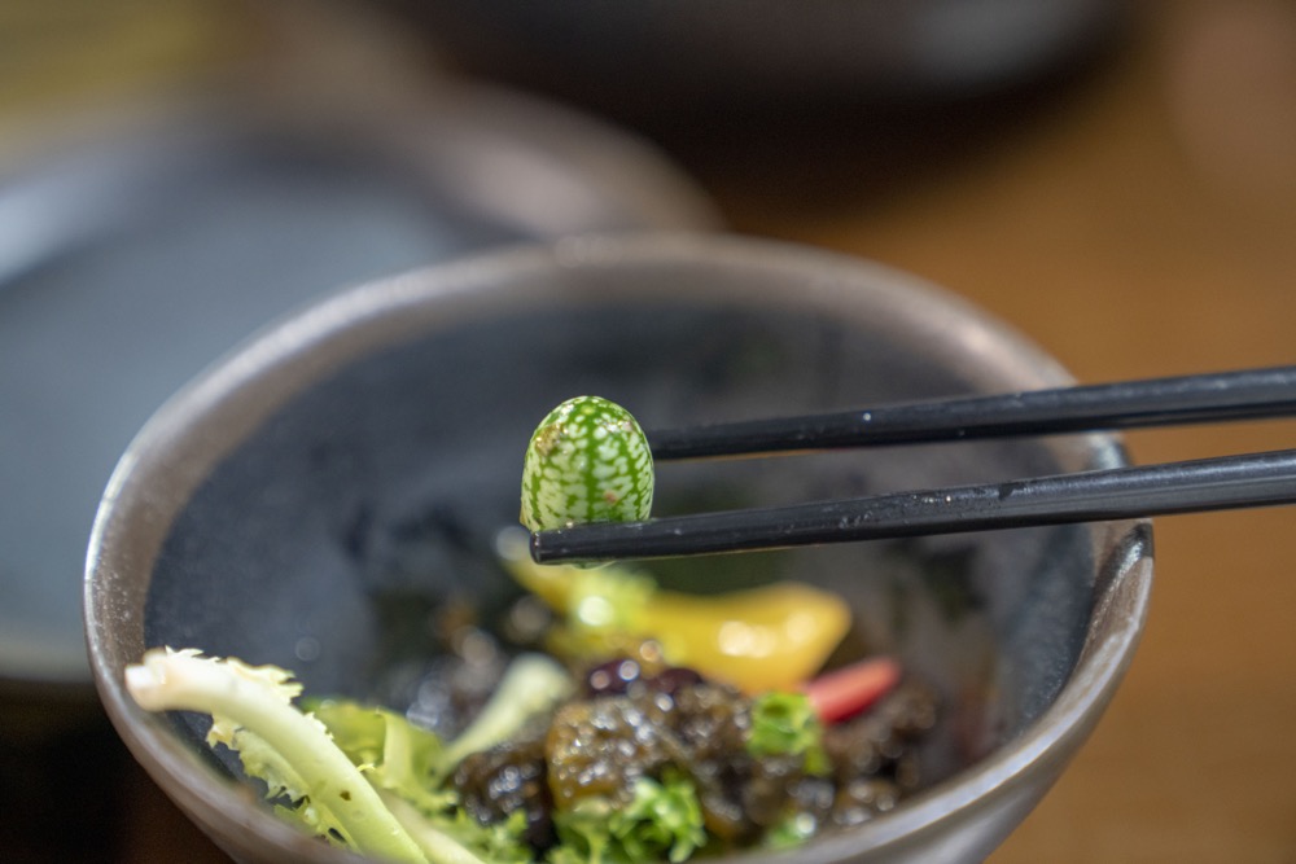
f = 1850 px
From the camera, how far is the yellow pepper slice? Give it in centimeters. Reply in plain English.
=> I'd estimate 27.6 cm.
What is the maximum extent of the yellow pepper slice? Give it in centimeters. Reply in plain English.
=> 5.0 cm, roughly.
